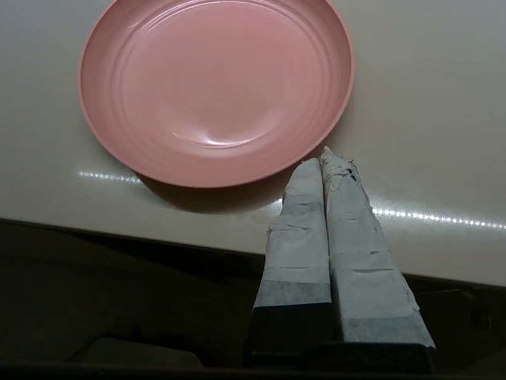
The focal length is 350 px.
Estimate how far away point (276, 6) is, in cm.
28.4
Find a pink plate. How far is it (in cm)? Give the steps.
Location: (216, 78)
Opposite edges: (79, 88), (351, 88)
Size in pixels = 351 - 79 = 272 px
Physical size ≈ 19.0 cm
Distance from the camera = focal length × physical size / size in pixels = 350 × 19.0 / 272 = 24.4 cm
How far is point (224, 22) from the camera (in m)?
0.286
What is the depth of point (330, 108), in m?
0.249
